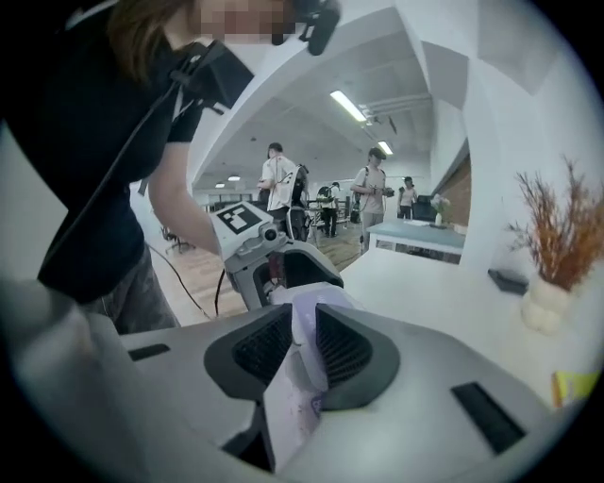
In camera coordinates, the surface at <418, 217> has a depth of 2.301 m.
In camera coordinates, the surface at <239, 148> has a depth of 4.047 m.
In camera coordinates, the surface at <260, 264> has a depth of 0.186 m.
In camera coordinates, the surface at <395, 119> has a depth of 2.335 m.
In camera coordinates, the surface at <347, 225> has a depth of 4.684 m.
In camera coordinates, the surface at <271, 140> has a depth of 3.885 m.
